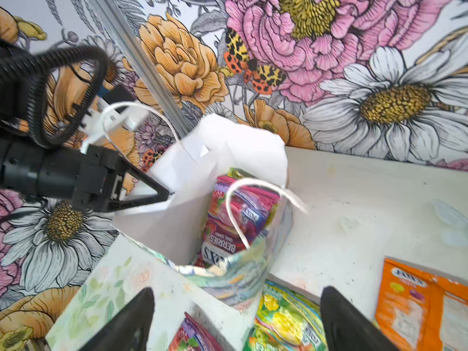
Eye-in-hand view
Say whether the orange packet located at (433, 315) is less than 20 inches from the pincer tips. Yes
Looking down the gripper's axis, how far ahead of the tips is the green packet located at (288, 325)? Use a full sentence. The green packet located at (288, 325) lies ahead of the gripper tips, along the gripper axis, by 12.7 centimetres.
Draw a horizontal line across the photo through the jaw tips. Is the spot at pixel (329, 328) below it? Yes.
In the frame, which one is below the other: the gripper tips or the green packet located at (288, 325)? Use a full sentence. The green packet located at (288, 325) appears below the gripper tips in the frame.
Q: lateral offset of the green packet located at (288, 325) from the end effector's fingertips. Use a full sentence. The TCP must translate sideways to align with the green packet located at (288, 325), by 8.1 centimetres right.
